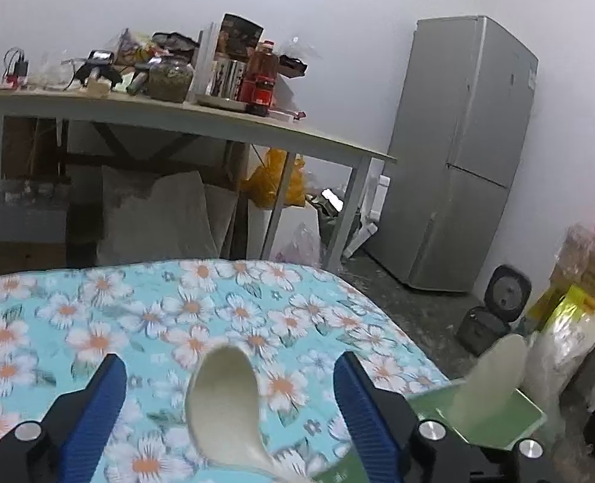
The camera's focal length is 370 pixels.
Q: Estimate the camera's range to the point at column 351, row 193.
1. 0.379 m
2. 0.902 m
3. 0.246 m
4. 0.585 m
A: 2
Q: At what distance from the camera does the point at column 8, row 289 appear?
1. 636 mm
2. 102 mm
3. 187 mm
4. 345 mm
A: 4
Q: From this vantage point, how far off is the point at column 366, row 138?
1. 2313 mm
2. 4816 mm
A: 1
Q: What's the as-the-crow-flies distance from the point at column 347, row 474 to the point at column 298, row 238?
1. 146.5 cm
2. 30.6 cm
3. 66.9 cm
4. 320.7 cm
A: 1
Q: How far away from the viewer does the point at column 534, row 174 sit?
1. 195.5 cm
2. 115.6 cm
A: 1
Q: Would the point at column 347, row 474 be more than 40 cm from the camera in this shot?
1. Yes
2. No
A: 2
